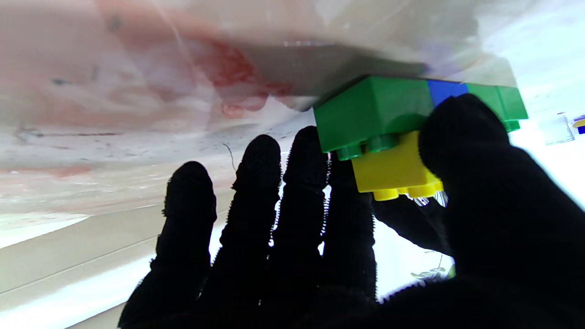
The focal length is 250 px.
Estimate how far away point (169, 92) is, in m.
0.07
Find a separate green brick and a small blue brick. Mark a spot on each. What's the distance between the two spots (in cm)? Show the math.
Separate green brick: at (385, 106), depth ≈ 7.8 cm
Small blue brick: at (445, 87), depth ≈ 9.6 cm
Difference in the image plane ≈ 3.3 cm
Depth difference = 9.6 - 7.8 = 1.8 cm
Total distance = sqrt(difference in the image plane^2 + depth difference^2) = sqrt(3.3^2 + 1.8^2) = 3.8 cm
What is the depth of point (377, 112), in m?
0.08
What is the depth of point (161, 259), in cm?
9.8
